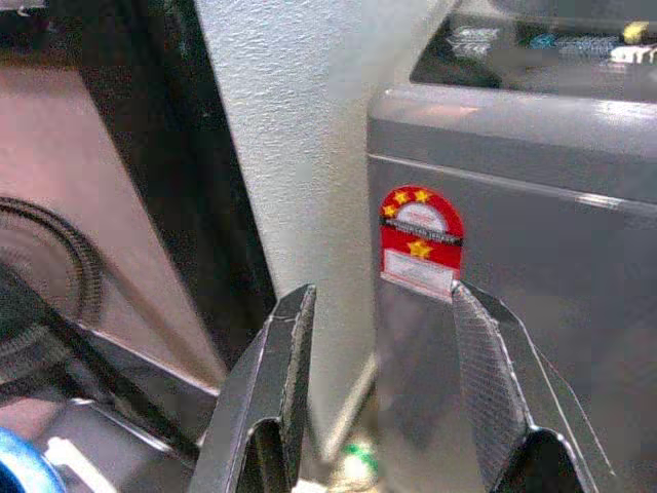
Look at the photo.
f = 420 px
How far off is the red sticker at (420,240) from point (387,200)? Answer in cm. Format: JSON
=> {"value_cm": 4.0}
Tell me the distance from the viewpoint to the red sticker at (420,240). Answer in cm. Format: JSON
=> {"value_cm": 32.2}
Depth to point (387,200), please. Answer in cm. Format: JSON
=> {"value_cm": 32.4}
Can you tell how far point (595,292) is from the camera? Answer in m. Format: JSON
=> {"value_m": 0.268}
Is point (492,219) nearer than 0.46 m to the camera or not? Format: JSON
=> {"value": true}
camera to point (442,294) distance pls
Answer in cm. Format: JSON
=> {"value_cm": 34.1}
